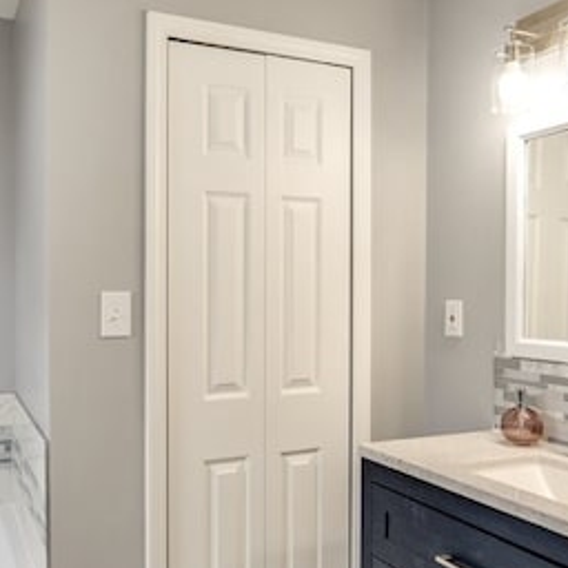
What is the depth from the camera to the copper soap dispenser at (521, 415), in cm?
177.2
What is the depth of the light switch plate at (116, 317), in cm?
184.3
